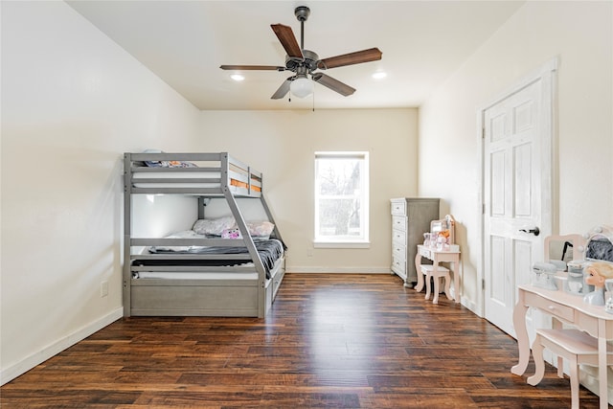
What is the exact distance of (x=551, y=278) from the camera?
1653mm

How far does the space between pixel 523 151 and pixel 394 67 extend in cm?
160

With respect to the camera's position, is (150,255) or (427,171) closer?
(150,255)

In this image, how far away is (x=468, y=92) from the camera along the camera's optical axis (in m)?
3.03

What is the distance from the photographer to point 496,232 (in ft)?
8.43

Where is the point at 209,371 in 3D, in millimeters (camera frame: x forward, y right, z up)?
(1876, -628, -1077)

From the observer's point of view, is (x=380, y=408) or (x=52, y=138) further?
(x=52, y=138)

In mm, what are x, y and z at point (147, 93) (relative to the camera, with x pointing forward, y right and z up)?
(3201, -1758, 1225)

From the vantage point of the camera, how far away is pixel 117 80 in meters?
2.71

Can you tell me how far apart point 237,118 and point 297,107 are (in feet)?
3.22

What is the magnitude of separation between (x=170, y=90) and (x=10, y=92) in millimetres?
2078

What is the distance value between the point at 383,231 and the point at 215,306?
9.17 ft

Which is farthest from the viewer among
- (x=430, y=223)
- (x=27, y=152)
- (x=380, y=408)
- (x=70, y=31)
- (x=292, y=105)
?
(x=292, y=105)

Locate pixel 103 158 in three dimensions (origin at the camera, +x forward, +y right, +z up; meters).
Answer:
(2.55, -1.78, 0.40)

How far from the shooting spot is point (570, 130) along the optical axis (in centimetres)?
182

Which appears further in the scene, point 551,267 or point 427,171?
point 427,171

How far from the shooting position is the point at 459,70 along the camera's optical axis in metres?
3.20

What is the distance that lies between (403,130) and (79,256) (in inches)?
169

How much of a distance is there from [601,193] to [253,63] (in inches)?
118

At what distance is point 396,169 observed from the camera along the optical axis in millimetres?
4562

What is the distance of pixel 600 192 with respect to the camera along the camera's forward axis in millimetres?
1624

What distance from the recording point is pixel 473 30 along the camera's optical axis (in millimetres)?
2488

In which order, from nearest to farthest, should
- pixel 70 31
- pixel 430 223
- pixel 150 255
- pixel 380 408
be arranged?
pixel 380 408, pixel 70 31, pixel 150 255, pixel 430 223
